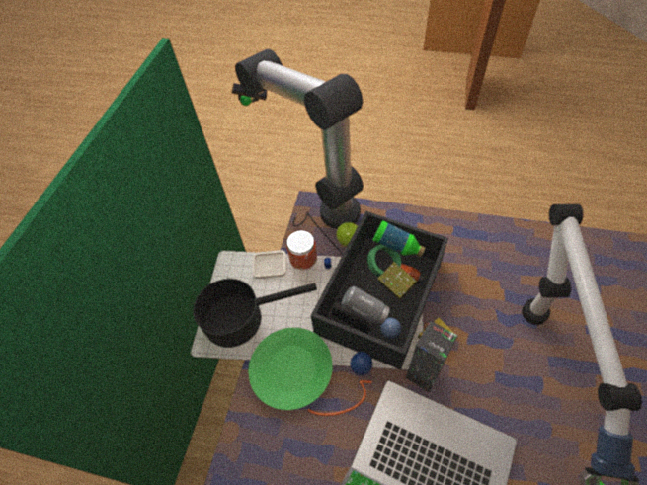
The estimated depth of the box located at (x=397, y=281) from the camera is 118.6 centimeters.
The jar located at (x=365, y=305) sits 110.7 centimeters from the camera.
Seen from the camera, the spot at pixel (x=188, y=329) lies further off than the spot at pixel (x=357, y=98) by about 43.5 centimeters.
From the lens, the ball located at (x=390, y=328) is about 116.3 centimeters away.
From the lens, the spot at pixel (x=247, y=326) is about 116.9 centimeters away.
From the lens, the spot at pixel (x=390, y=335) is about 116.6 centimeters away.
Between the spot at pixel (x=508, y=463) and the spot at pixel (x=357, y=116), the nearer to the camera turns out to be the spot at pixel (x=508, y=463).
